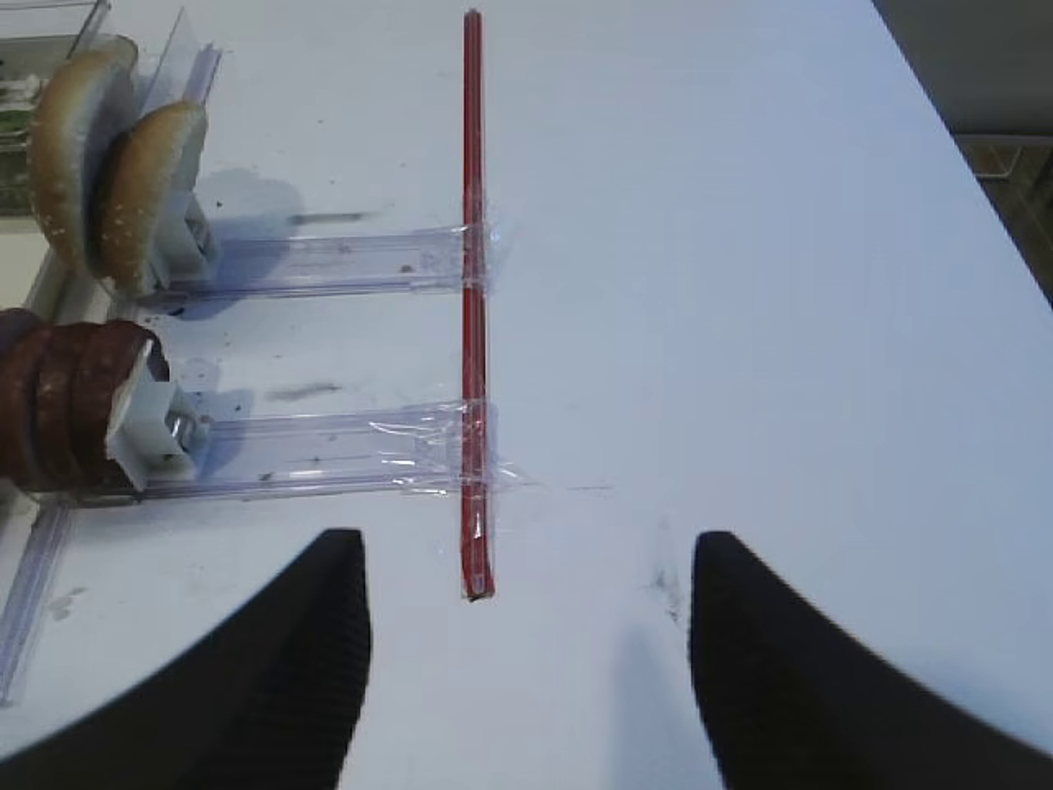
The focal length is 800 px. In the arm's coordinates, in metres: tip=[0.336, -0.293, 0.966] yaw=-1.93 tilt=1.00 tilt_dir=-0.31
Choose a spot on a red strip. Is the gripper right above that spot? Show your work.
Red strip: at (473, 297)
Spot straight below the gripper: (562, 784)
Error right in the image ≈ -0.038 m
Error up in the image ≈ 0.210 m
Image right, in the arm's axes = (cos(yaw), sin(yaw)) = (cos(-1.93), sin(-1.93)) = (-0.352, -0.936)
Image up, in the arm's axes = (-sin(yaw), cos(yaw)) = (0.936, -0.352)
Move = error right × image right + error up × image up = -0.038 × (-0.352, -0.936) + 0.210 × (0.936, -0.352) = (0.210, -0.038) m
Target = tip + move = (0.336, -0.293) + (0.210, -0.038) = (0.546, -0.331) m
Distance to move = √(0.210² + (-0.038)²) = 0.213 m
Lined up (within 0.02 m)? 0.213 ≥ 0.02, so no
